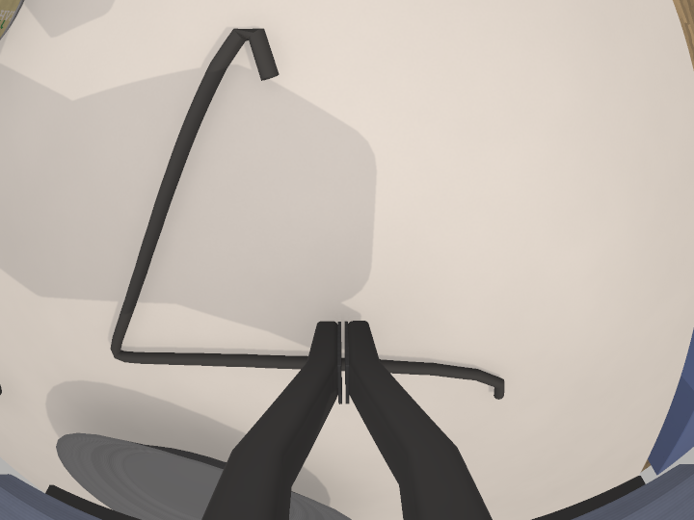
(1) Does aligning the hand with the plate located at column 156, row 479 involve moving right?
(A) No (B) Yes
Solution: (A)
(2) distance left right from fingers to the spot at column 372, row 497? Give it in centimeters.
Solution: 1.9 cm right.
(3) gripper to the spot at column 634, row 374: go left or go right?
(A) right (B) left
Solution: (A)
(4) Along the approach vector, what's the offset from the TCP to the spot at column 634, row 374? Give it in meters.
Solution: 0.006 m.
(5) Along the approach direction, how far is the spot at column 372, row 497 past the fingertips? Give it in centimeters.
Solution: 0.8 cm.
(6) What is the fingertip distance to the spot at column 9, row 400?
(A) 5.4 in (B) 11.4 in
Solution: (B)
